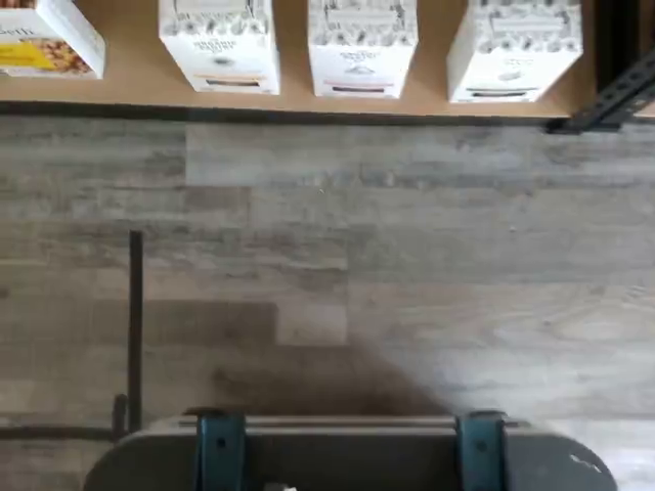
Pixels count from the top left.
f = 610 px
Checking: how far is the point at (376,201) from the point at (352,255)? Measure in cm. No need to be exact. 9 cm
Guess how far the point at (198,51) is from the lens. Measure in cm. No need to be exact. 74 cm
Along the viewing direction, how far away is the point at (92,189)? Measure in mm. 937 mm
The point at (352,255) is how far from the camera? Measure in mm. 926 mm
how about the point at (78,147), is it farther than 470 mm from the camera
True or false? true
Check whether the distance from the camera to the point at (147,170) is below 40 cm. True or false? false
